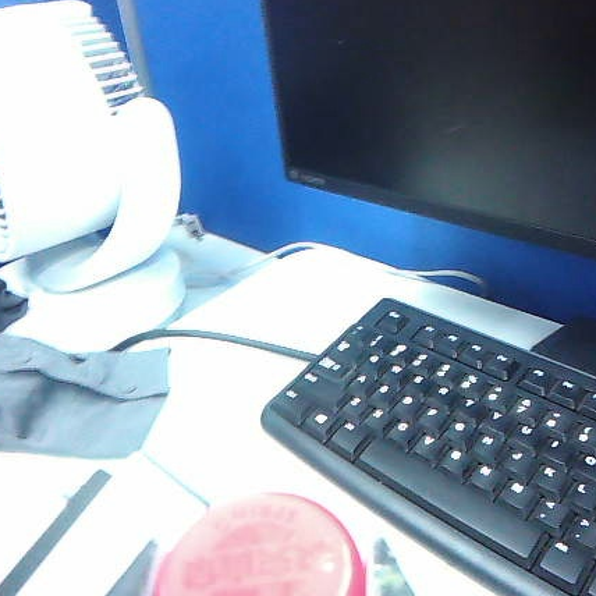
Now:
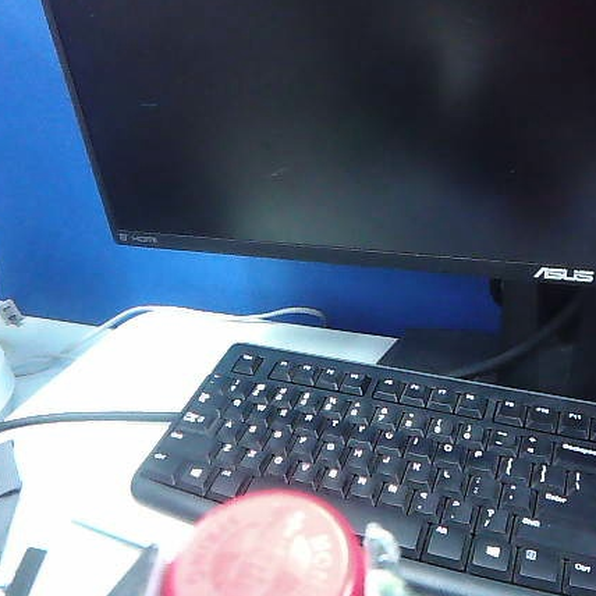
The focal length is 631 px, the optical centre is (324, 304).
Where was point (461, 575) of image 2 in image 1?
out of view
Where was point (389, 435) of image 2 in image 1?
[526, 430]
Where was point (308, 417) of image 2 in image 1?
[443, 390]
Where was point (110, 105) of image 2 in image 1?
[301, 38]
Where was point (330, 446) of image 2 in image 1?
[459, 426]
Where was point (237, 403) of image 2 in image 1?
[374, 359]
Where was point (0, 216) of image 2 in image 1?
[197, 136]
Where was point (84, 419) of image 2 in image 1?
[233, 342]
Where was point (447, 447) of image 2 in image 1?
[590, 460]
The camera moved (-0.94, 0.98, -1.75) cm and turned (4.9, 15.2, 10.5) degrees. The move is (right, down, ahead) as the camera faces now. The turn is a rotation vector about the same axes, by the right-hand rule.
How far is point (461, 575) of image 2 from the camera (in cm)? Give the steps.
Match in image 1: out of view, so can't triangulate
Depth ≈ 33.3 cm
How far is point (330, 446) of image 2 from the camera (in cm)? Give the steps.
Match in image 1: (459, 426)
Lens distortion: small
Corrected for the turn = (459, 426) rotated by (-4.9, -15.2, -10.5) degrees = (316, 468)
Disparity in y = 468 - 446 = 22 px
Pixels from centre = 468 - 304 = 164 px
Depth = (focal length · move down - pixels from centre · move ahead) / disparity = (631 · 0.98 - 164 · (-1.75)) / 22 = (618.38 - (-287)) / 22 = 905.38 / 22 = 41.2 cm
